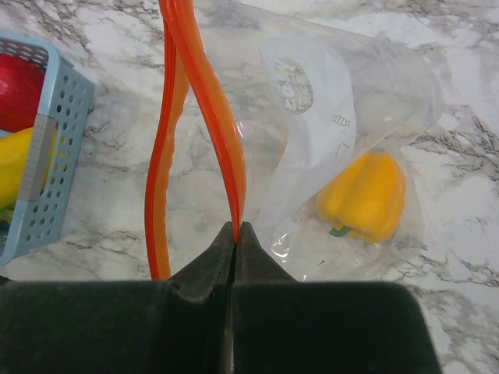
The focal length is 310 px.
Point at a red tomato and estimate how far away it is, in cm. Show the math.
Position in the image: (21, 78)
Endpoints: (22, 58), (22, 128)
Size in pixels = 128 − 58 = 70 px
Physical size ≈ 7.0 cm
Depth = focal length × physical size / size in pixels = 310 × 7.0 / 70 = 31.0 cm
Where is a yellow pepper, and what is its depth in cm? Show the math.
Position in the image: (362, 202)
Endpoints: (330, 232), (403, 175)
Size in pixels = √((403 − 330)² + (232 − 175)²) = 93 px
Physical size ≈ 10.0 cm
Depth = focal length × physical size / size in pixels = 310 × 10.0 / 93 = 33.3 cm
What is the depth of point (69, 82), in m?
0.302
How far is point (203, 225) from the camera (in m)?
0.349
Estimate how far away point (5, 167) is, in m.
0.291
